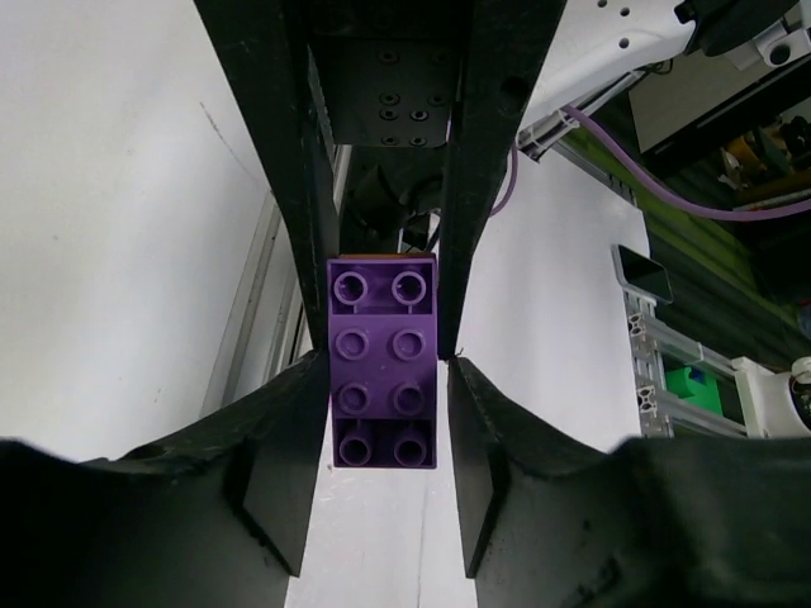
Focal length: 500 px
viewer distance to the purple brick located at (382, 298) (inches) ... 6
